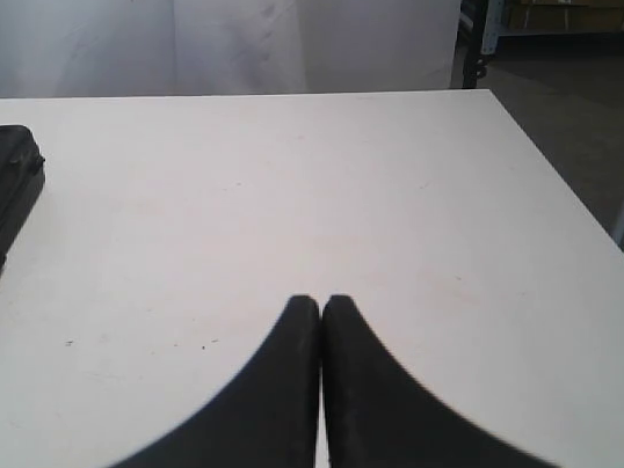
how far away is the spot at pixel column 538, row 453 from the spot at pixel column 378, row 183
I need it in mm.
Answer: 272 millimeters.
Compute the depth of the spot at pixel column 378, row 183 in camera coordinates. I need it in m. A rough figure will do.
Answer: 0.52 meters.
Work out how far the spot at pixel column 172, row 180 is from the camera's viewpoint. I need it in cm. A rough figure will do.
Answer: 52 centimeters.
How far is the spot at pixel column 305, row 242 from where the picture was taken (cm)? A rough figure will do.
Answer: 45 centimeters.
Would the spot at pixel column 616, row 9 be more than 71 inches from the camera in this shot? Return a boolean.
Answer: True
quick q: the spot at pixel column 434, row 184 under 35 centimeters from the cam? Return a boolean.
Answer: False
